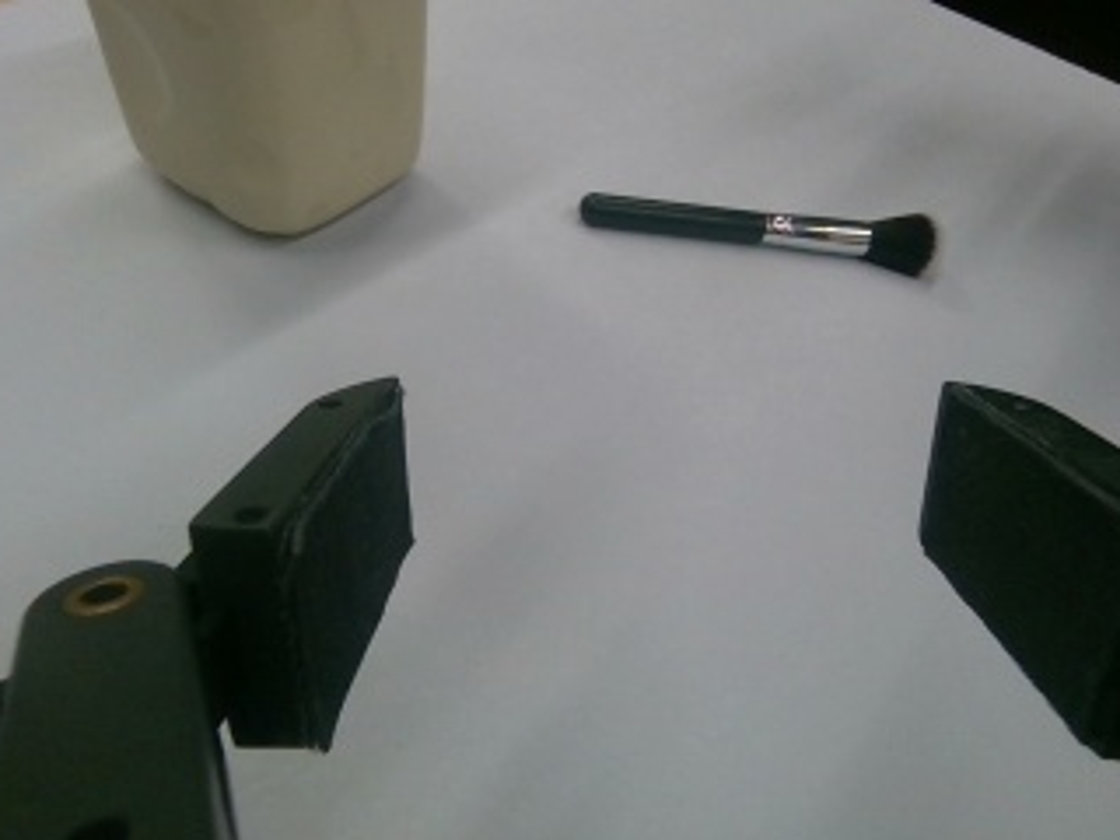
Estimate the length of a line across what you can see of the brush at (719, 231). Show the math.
True size ≈ 14.6 cm
Endpoints: (581, 222), (937, 246)
Size in the image = √((937 − 581)² + (246 − 222)²) = 357 px
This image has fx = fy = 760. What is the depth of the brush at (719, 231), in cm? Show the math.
Distance = focal length × true size / size in the image = 760 × 14.6 / 357 = 31.1 cm
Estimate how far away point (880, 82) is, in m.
0.42
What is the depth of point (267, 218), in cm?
24.6
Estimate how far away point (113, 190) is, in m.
0.26
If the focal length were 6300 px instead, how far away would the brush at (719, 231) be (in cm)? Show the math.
Distance = focal length × true size / size in the image = 6300 × 14.6 / 357 = 257.6 cm
